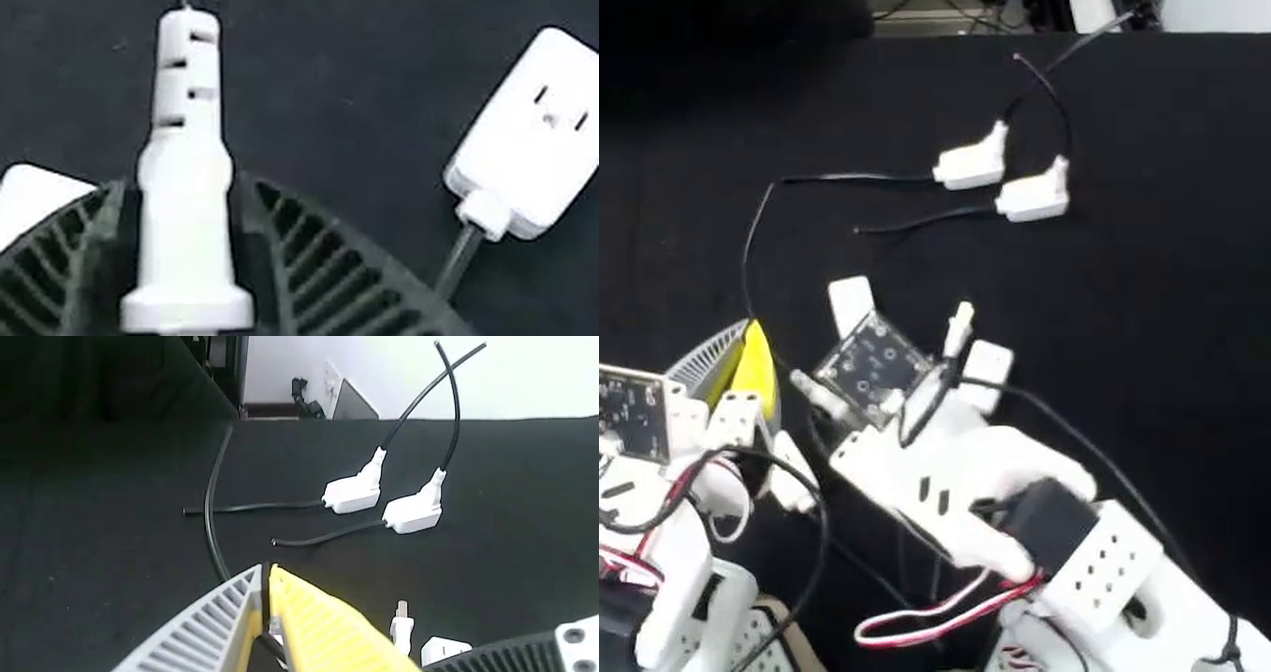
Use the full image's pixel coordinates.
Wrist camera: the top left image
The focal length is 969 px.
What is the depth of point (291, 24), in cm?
27.3
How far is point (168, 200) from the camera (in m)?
0.13
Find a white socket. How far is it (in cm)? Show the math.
Location: (546, 127)
Opposite edges: (484, 109), (589, 179)
Size in pixels = √((589 - 484)² + (179 - 109)²) = 126 px
Real size ≈ 3.0 cm
Depth = focal length × real size / size in pixels = 969 × 3.0 / 126 = 23.1 cm
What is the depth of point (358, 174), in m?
0.25
